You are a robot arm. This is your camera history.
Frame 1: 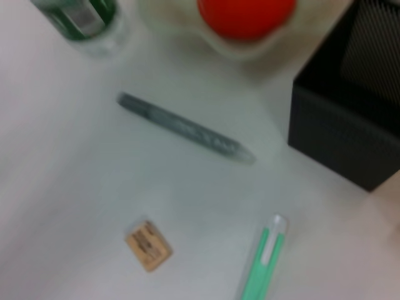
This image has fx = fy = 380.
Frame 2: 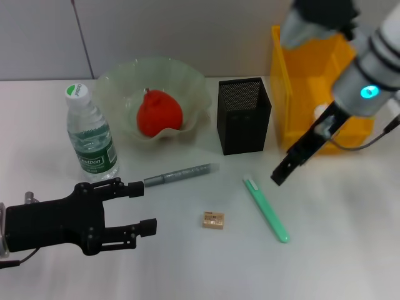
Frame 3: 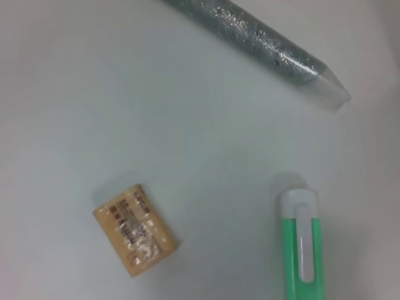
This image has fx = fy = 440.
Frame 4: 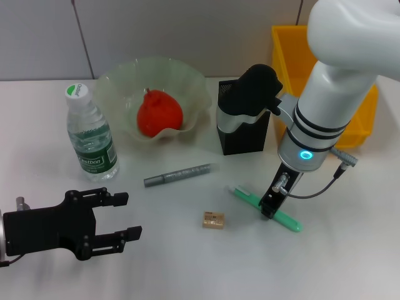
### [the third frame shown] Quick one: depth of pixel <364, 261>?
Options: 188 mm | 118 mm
188 mm

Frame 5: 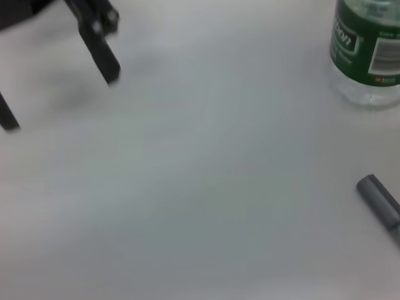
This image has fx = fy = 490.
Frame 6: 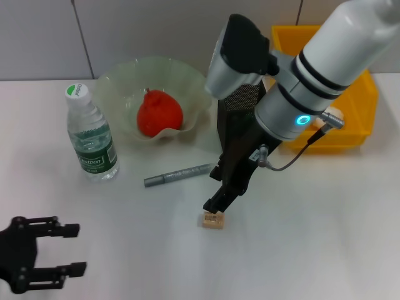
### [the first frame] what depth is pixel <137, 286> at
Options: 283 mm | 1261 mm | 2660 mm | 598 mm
283 mm

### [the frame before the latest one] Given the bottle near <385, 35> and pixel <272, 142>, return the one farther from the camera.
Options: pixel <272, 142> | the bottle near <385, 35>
pixel <272, 142>

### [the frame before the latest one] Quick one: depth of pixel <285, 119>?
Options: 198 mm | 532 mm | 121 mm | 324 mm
324 mm

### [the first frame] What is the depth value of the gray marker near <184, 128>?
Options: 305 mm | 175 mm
305 mm

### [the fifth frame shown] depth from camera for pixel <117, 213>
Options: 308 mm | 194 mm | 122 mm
308 mm

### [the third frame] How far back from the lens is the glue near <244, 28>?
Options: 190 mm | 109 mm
190 mm

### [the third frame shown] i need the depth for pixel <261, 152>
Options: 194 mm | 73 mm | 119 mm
194 mm

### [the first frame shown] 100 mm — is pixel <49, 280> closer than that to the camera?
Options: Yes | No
No

